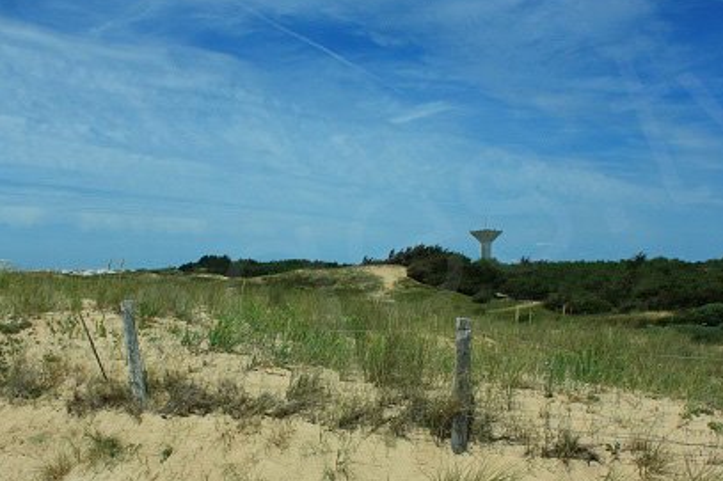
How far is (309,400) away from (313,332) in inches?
104

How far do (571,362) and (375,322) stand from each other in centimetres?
359

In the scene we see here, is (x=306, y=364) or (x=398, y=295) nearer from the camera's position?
(x=306, y=364)

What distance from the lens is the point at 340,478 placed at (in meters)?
8.09

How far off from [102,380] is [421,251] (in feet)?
85.0

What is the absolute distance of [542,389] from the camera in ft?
34.7

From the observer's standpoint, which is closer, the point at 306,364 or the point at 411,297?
the point at 306,364

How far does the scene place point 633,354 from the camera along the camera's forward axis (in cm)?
1300

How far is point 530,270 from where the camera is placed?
123ft

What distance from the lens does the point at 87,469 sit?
898 cm

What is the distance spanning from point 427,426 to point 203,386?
117 inches

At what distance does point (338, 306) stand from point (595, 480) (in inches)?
335

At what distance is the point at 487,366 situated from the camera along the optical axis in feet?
34.7

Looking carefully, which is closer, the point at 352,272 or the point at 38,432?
the point at 38,432

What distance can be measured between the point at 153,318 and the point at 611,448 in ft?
27.7

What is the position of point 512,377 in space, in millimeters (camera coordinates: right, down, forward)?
(1880, 1705, 10112)

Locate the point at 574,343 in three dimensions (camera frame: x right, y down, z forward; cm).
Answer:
(370, 179, 1410)

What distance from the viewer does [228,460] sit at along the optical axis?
861 cm

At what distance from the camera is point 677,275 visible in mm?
35207

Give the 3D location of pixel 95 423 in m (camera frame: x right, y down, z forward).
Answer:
(-3.12, 2.15, 9.66)

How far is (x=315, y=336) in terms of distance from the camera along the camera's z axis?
39.0 feet

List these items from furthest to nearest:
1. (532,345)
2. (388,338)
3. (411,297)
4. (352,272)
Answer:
(352,272), (411,297), (532,345), (388,338)

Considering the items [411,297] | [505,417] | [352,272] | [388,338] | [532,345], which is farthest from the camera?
[352,272]
